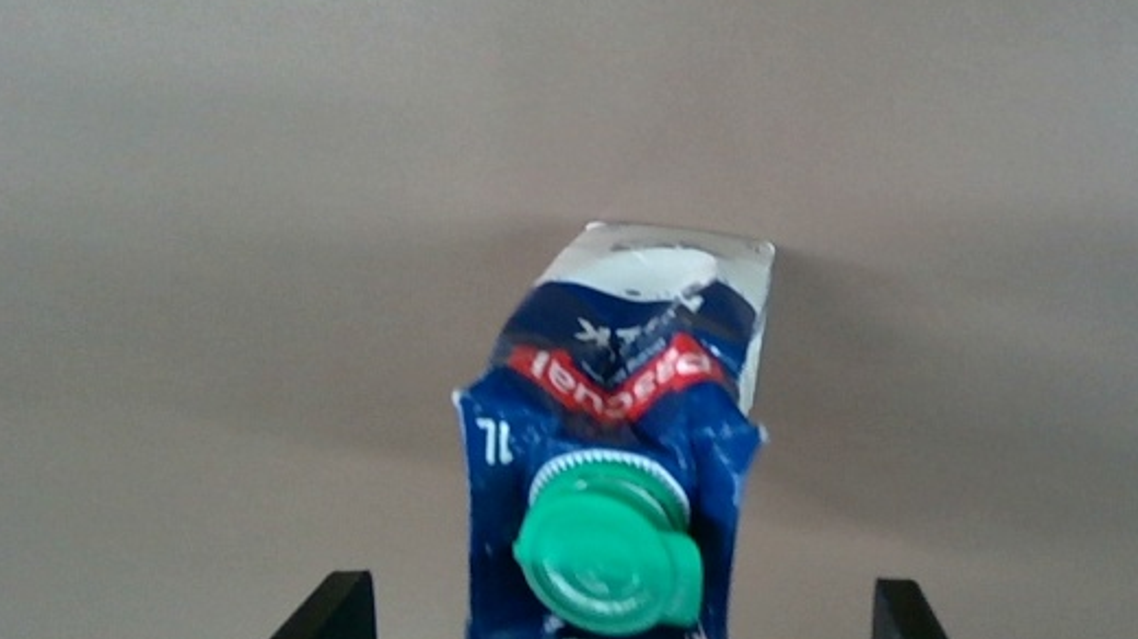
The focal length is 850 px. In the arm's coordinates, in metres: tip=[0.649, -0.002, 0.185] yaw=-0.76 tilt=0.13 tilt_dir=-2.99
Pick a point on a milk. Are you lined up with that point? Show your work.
Milk: pixel (613, 484)
Going straight down, the gripper lands at: (632, 598)
Gap right in the image ≈ -0.001 m
Gap up in the image ≈ 0.028 m
Image right, in the arm's axes = (cos(yaw), sin(yaw)) = (cos(-0.76), sin(-0.76)) = (0.725, -0.689)
Image up, in the arm's axes = (-sin(yaw), cos(yaw)) = (0.689, 0.725)
Move = gap right × image right + gap up × image up = -0.001 × (0.725, -0.689) + 0.028 × (0.689, 0.725) = (0.019, 0.021) m
Target = tip + move = (0.649, -0.002) + (0.019, 0.021) = (0.668, 0.019) m
Distance to move = √(0.019² + 0.021²) = 0.028 m
Lined up (within 0.02 m)? 0.028 ≥ 0.02, so no
